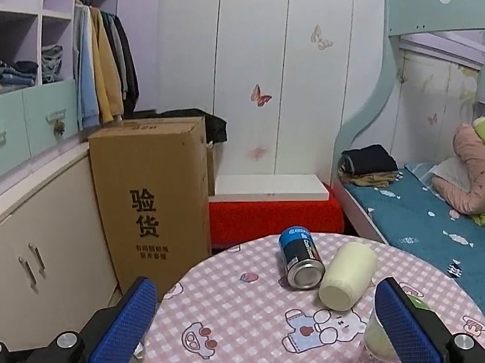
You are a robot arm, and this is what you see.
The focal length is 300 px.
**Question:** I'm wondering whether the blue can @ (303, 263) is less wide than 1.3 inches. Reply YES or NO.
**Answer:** NO

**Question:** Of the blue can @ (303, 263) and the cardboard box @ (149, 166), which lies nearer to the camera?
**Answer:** blue can

